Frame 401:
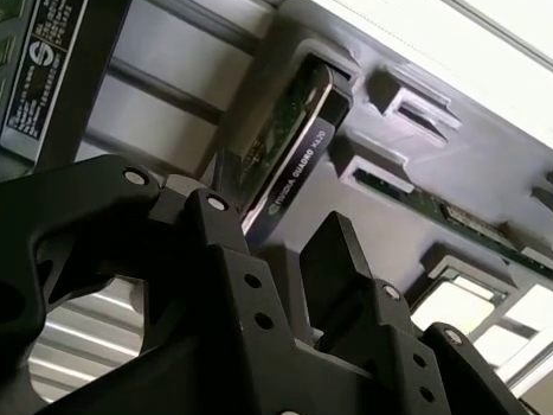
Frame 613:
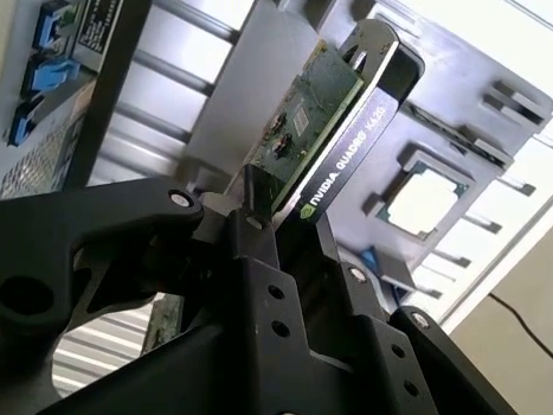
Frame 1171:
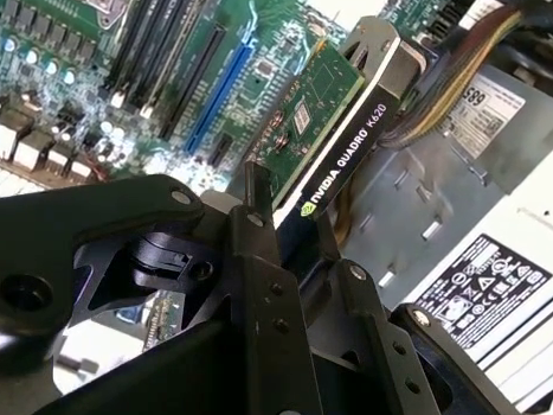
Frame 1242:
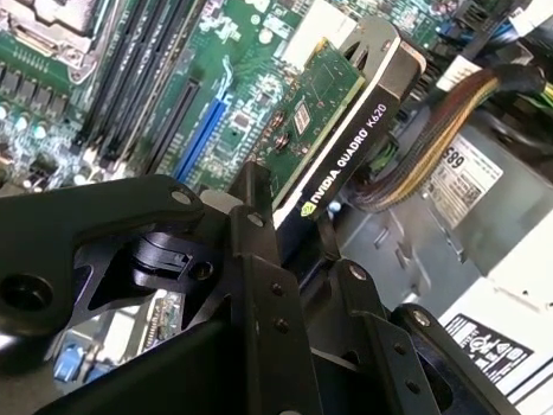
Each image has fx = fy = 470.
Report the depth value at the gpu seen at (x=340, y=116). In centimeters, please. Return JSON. {"answer_cm": 12.2}
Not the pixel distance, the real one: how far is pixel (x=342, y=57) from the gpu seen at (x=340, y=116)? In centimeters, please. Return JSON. {"answer_cm": 2.8}
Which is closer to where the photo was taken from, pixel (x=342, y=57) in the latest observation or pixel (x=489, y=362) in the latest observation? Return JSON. {"answer": "pixel (x=342, y=57) in the latest observation"}
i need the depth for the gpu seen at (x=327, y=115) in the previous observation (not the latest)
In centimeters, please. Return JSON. {"answer_cm": 12.8}
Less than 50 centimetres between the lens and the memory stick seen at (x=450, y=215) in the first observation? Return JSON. {"answer": true}
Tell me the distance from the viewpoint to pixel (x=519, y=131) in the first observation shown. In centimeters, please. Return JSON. {"answer_cm": 24.4}
